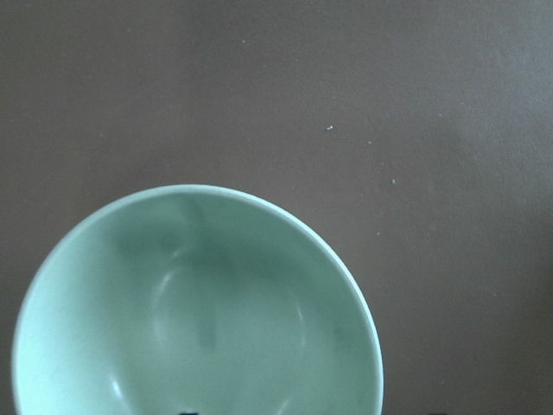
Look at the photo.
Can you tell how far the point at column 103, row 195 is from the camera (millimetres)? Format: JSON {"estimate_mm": 205}
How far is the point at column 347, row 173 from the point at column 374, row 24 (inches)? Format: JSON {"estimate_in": 2.9}
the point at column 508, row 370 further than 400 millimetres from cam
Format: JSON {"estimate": false}
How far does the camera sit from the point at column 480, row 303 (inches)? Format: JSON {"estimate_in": 7.4}
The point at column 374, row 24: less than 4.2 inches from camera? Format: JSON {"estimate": false}
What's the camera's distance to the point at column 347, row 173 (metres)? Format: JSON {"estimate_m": 0.193}
